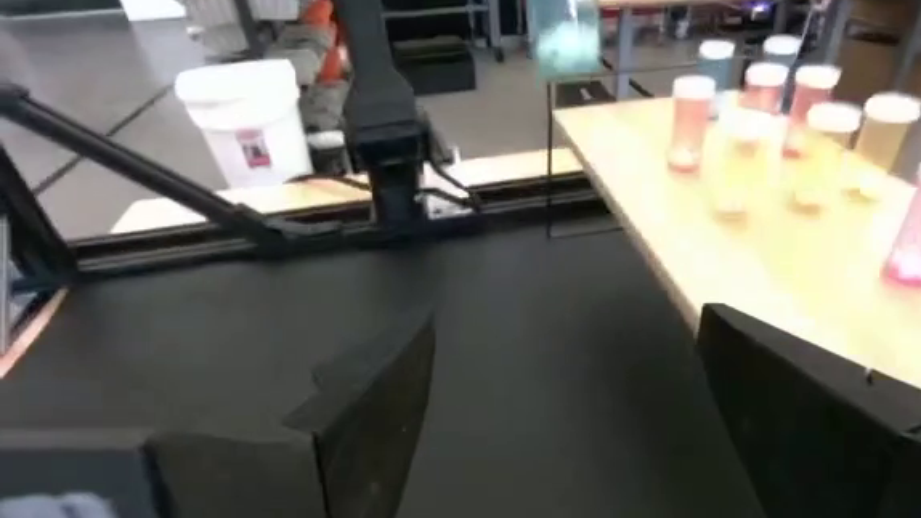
Counting only the direction the gripper points, the pink bottle seen at (x=693, y=87) is ahead of the jaw tips by 271 mm.
With the gripper as reference, the pink bottle seen at (x=693, y=87) sits to the right.
